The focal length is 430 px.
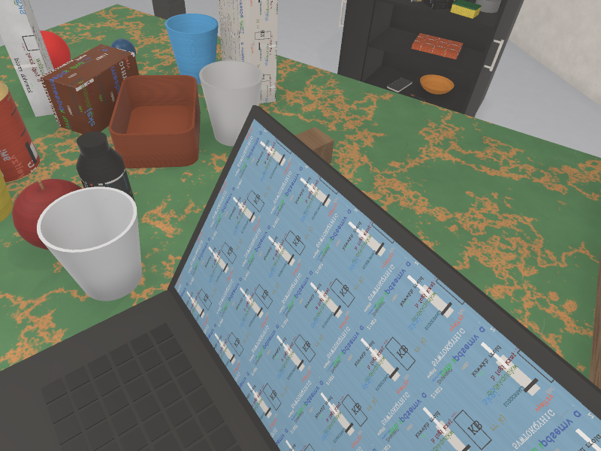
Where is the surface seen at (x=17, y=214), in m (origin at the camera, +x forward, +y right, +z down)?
(0.433, -0.284, -0.011)

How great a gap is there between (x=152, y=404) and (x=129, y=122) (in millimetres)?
447

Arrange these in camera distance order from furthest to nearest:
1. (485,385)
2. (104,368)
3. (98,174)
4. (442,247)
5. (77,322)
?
1. (442,247)
2. (98,174)
3. (77,322)
4. (104,368)
5. (485,385)

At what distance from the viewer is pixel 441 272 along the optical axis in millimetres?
250

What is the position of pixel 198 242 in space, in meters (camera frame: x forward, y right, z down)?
(0.404, -0.096, 0.016)

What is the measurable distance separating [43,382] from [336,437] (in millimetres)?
251

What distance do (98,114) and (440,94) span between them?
204.8cm

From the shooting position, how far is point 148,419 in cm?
34.8

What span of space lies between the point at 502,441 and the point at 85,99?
613mm

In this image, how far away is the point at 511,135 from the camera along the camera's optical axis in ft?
2.303

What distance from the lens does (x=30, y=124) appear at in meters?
0.640

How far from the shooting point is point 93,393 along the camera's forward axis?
35.9 centimetres

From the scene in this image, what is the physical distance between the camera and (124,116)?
2.060 ft

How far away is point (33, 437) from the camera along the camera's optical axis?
1.094 feet

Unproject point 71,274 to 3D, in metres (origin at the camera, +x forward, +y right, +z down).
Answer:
(0.403, -0.214, 0.046)

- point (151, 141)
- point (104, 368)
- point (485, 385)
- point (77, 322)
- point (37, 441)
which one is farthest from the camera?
point (151, 141)

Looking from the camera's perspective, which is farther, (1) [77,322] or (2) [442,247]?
(2) [442,247]

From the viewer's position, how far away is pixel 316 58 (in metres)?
2.542

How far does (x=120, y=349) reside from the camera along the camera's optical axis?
1.270ft

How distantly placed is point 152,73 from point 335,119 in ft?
1.134

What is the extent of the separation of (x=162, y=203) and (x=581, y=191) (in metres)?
0.578

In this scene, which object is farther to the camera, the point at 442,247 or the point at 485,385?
the point at 442,247

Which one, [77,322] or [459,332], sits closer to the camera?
[459,332]
